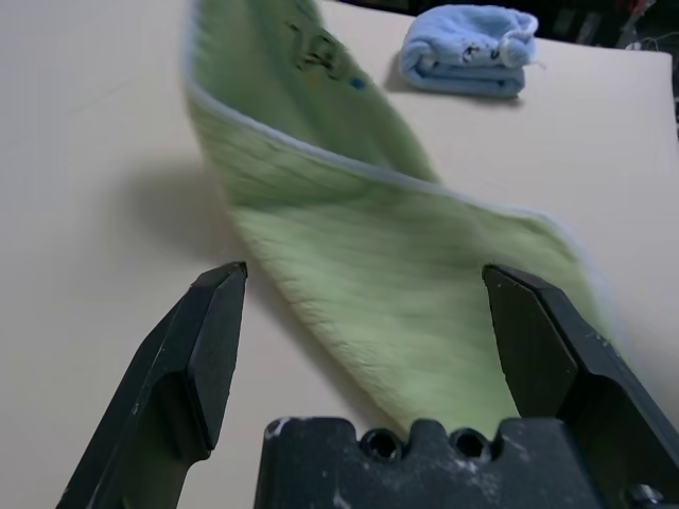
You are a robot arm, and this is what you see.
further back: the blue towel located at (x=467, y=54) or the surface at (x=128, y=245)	The blue towel located at (x=467, y=54).
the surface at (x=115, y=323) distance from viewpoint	26.3cm.
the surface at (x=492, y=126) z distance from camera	43.0cm.
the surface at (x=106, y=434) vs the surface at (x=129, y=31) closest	The surface at (x=106, y=434).
